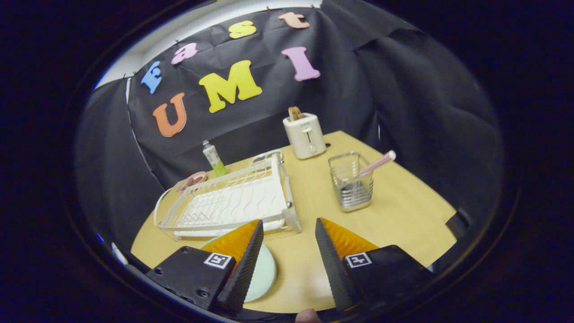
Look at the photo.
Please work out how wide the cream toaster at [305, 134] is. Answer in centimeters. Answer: 13.3 centimeters.
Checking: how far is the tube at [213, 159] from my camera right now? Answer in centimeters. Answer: 59.6 centimeters.
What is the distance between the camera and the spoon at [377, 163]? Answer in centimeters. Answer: 19.9 centimeters.
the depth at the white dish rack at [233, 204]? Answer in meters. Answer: 0.393 meters.
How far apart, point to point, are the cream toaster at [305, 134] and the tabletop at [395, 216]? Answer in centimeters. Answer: 41.7 centimeters.
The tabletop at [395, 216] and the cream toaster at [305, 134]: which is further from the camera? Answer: The cream toaster.
